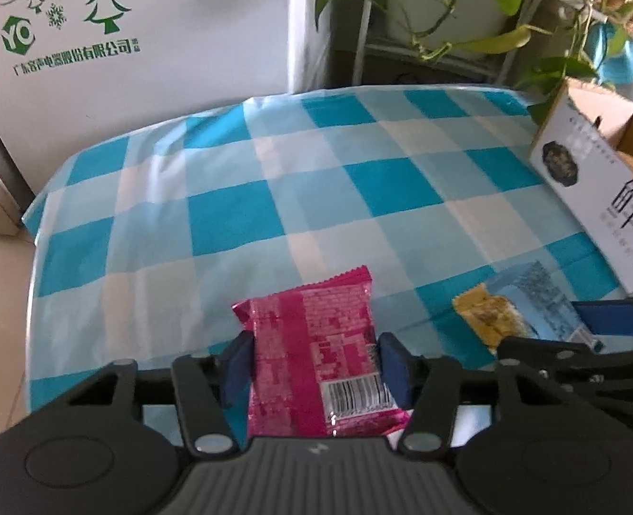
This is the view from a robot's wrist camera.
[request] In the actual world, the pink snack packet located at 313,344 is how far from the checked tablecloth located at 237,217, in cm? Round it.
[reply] Around 11 cm, point to point.
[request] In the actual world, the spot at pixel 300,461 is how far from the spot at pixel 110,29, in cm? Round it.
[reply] Around 38 cm, point to point.
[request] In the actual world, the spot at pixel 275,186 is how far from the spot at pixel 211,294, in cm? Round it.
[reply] Around 9 cm, point to point.
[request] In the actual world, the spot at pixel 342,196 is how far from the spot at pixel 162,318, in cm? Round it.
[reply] Around 13 cm, point to point.
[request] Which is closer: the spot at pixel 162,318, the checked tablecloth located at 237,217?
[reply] The spot at pixel 162,318 is in front.
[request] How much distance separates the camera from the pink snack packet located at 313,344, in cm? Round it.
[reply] Its depth is about 14 cm.
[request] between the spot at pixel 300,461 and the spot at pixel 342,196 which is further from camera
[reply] The spot at pixel 342,196 is further away.
